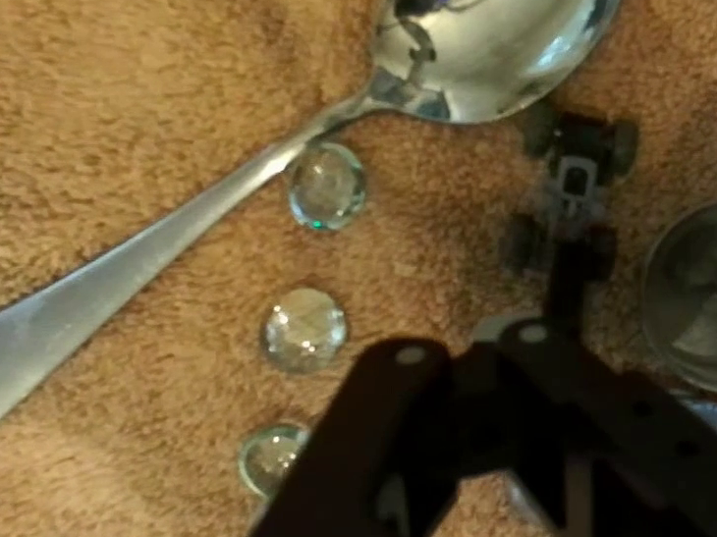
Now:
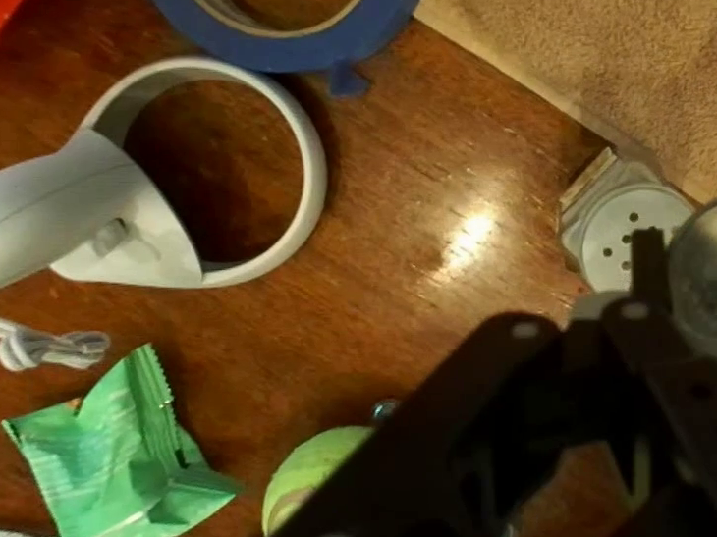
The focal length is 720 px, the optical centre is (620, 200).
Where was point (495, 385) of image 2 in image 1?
on the gripper
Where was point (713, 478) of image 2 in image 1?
on the gripper
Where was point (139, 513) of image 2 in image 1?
out of view
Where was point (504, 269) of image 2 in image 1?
out of view
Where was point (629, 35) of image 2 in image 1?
out of view
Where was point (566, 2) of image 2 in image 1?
out of view
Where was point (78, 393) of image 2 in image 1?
out of view
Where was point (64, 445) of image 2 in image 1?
out of view
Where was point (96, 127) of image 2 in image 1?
out of view
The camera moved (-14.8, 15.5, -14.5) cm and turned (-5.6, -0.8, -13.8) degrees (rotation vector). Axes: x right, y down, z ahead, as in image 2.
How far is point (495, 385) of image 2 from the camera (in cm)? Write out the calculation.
Match in image 1: it moves with the camera, so can't triangulate
Depth by eye ≈ 10.3 cm
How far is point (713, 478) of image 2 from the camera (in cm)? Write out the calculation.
Match in image 1: it moves with the camera, so can't triangulate
Depth by eye ≈ 7.8 cm
